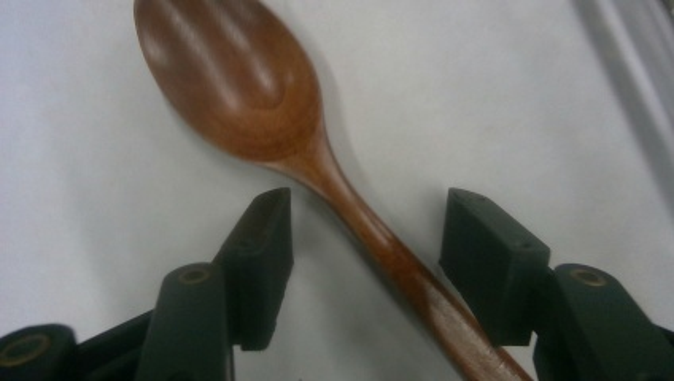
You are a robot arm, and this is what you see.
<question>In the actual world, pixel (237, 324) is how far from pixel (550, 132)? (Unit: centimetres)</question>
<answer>About 10.8 centimeters.</answer>
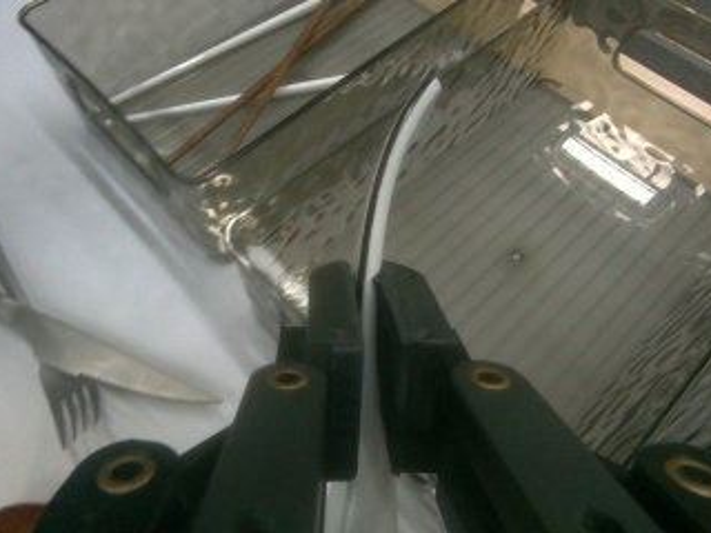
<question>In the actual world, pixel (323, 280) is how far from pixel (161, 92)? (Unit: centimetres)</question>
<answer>About 27.2 centimeters.</answer>
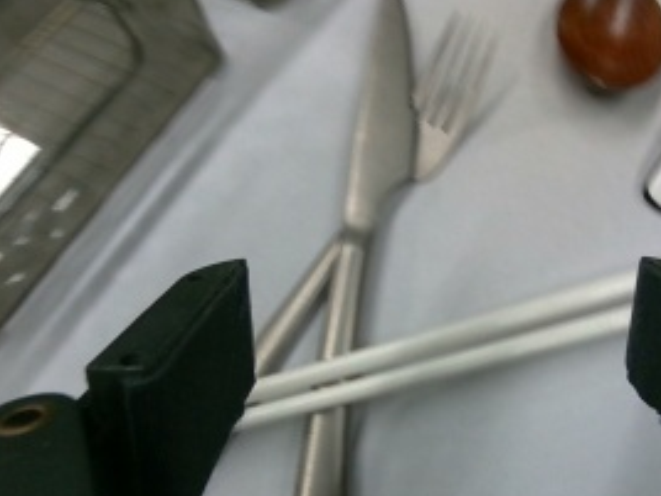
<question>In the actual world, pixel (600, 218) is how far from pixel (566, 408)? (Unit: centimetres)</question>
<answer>About 6.6 centimeters.</answer>
